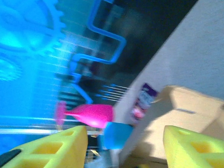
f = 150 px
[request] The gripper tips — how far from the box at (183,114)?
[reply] 22.7 centimetres.
